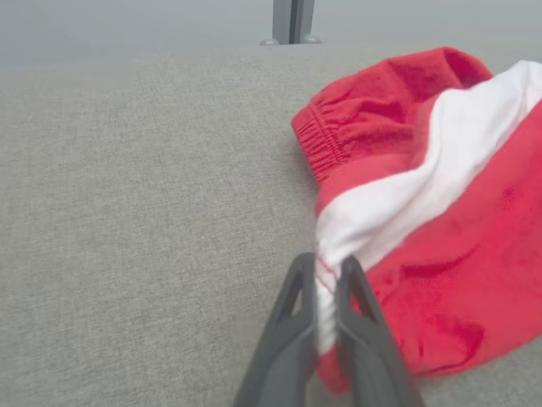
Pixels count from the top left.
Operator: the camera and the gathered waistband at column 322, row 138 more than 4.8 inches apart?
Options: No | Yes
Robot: Yes
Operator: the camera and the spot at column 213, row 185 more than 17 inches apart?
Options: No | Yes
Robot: No
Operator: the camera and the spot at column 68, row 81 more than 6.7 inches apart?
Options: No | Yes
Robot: Yes
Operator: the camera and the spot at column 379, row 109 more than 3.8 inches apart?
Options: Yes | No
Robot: Yes
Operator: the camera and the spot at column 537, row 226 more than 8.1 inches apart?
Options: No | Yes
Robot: No
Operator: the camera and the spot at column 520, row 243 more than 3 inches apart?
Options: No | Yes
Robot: Yes
